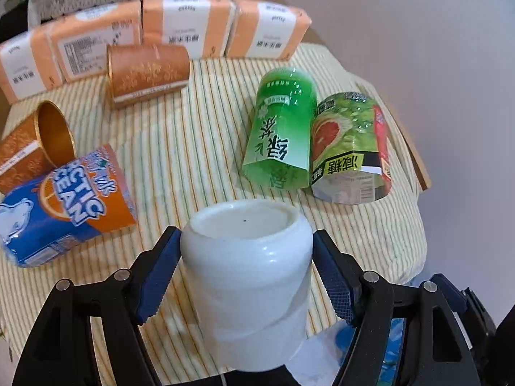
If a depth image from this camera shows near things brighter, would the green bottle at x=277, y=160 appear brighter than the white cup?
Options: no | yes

no

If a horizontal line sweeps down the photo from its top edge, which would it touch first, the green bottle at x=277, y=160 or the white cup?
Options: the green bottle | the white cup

the green bottle

